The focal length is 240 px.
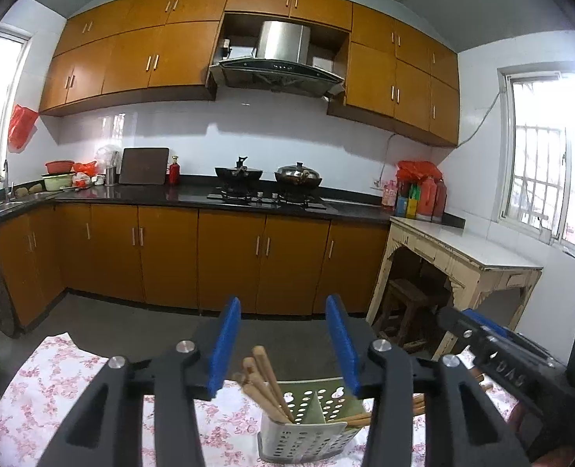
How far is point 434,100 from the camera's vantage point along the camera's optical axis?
146.0cm

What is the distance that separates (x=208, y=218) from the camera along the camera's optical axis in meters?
1.286

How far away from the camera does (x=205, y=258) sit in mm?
1350

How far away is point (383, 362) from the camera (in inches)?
2.98

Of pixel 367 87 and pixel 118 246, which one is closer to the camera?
pixel 118 246

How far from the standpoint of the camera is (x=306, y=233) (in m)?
1.402

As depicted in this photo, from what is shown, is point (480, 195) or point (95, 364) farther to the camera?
point (480, 195)

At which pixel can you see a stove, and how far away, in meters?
(259, 198), 1.449 meters

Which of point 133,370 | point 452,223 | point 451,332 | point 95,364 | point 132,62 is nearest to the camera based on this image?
point 133,370

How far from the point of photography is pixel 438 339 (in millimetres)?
1349

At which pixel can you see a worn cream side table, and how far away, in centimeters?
[461,257], 80.2 centimeters

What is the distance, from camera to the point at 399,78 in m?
1.378

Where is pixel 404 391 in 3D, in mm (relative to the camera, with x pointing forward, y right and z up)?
(60, 39, -52)

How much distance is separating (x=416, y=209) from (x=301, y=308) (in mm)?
1239

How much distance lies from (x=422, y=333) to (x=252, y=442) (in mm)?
1577

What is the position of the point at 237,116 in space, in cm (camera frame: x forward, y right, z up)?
(166.1, -37.7, 90.3)

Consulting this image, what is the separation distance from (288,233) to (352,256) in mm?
448

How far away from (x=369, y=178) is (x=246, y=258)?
1262 mm

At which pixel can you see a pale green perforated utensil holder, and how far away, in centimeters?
(304,437), 19.4 centimeters

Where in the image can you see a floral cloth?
(50,398)

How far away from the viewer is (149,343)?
3.588ft
